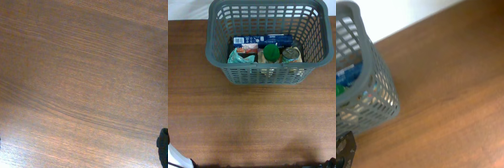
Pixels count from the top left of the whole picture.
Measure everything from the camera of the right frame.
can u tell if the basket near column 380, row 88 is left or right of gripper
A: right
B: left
B
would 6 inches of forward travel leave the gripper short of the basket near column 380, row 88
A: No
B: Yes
B
